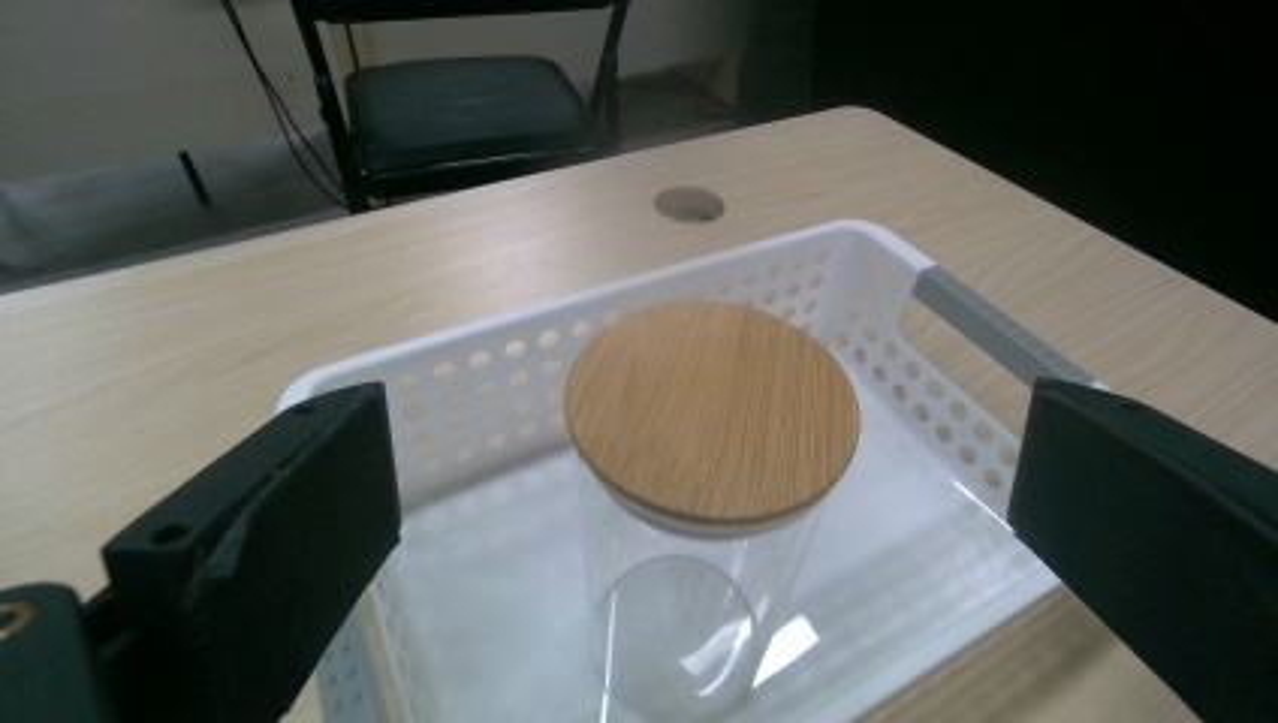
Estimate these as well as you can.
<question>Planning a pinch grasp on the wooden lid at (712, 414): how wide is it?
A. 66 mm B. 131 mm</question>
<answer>A. 66 mm</answer>
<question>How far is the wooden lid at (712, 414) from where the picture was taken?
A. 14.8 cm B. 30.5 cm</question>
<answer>A. 14.8 cm</answer>
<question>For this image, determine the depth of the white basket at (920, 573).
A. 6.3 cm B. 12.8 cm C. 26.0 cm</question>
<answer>C. 26.0 cm</answer>
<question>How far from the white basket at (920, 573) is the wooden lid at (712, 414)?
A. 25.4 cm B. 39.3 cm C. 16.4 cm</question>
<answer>C. 16.4 cm</answer>
